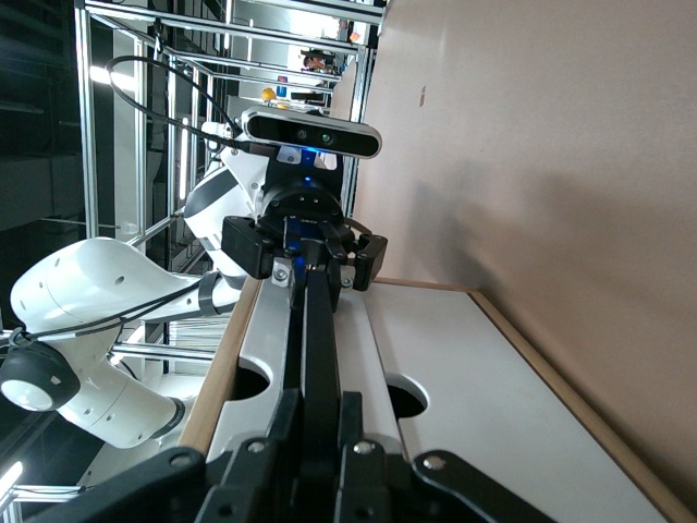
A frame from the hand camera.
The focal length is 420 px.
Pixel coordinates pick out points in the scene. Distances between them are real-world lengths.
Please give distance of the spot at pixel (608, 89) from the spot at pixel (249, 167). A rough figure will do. approx 25 cm
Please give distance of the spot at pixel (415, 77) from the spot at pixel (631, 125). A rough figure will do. approx 55 cm
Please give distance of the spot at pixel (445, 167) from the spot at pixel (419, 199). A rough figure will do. approx 11 cm
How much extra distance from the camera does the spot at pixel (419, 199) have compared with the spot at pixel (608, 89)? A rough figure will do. About 37 cm further away.
